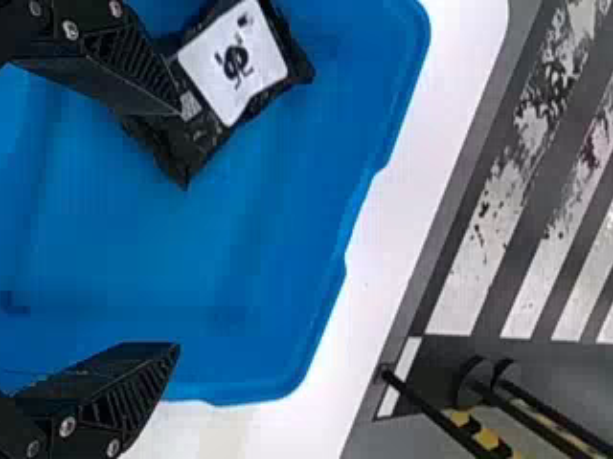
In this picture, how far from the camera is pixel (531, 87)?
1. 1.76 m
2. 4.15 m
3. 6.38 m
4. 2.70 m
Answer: 1
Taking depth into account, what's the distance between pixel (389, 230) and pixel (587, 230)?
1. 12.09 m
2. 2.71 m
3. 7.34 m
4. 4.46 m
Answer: 2
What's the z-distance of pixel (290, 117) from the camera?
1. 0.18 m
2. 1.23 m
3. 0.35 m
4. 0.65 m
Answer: 3
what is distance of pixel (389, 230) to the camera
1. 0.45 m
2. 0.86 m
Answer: 1
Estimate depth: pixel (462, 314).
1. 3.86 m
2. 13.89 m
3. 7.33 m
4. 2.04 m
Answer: 4
